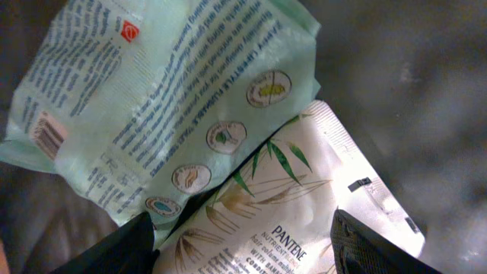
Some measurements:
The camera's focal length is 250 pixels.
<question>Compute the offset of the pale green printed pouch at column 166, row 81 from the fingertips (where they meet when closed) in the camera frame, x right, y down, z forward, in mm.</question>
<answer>[-21, -50, -26]</answer>
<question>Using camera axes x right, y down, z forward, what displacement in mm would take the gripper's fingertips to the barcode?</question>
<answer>[-70, -34, -7]</answer>
